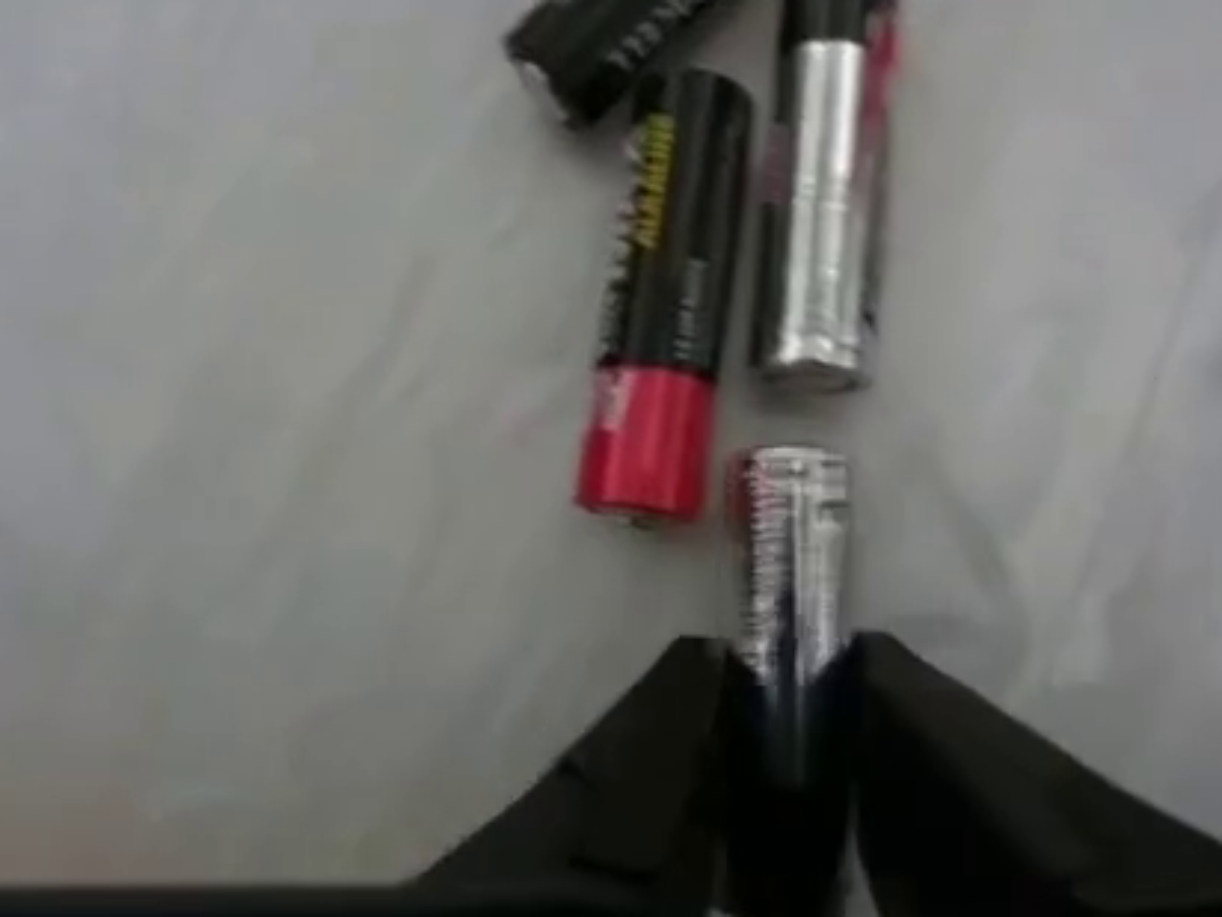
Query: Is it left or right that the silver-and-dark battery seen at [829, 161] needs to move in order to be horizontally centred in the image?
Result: Left.
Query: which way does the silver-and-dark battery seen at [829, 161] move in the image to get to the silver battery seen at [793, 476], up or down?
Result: Down.
